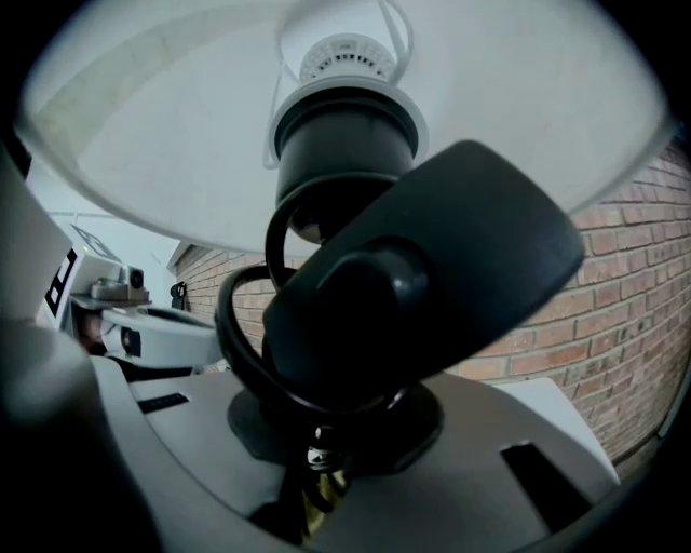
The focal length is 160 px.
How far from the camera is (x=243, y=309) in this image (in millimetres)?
664

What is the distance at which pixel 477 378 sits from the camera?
0.27 meters

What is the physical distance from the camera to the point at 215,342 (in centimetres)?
10.5

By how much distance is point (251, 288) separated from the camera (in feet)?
2.05

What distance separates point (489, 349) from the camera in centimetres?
26.0
